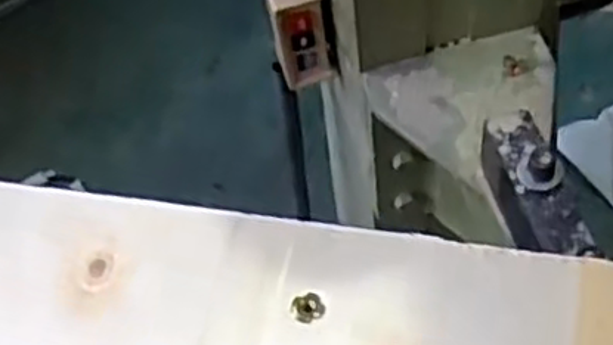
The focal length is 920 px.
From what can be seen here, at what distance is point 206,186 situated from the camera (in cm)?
174.0

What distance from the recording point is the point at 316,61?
2.810 ft

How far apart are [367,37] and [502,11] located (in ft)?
0.39

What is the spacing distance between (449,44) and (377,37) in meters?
0.07

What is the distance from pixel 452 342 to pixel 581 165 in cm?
21.2

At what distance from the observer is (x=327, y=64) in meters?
0.86

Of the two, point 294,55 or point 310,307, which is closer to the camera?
point 310,307

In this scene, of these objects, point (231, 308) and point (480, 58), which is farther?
point (480, 58)

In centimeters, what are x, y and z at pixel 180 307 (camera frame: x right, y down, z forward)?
(-6.6, 7.1, 48.8)

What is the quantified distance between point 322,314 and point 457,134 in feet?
0.95

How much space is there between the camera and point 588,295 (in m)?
0.46

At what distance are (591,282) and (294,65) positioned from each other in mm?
444

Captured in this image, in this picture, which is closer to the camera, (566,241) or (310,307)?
(310,307)

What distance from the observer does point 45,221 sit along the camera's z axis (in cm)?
52.5

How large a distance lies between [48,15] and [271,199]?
58.6cm

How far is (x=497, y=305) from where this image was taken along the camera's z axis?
468 millimetres

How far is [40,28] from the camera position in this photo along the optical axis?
186.5 centimetres

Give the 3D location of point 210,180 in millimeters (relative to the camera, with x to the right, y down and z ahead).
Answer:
(-179, 16, 1756)

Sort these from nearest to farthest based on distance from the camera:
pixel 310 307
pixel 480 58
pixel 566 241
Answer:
pixel 310 307, pixel 566 241, pixel 480 58

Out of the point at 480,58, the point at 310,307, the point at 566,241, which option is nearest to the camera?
the point at 310,307

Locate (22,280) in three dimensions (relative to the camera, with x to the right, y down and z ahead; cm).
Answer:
(-15.5, 6.0, 51.5)

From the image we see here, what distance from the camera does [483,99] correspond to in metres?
0.74

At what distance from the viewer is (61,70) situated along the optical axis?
6.159 feet
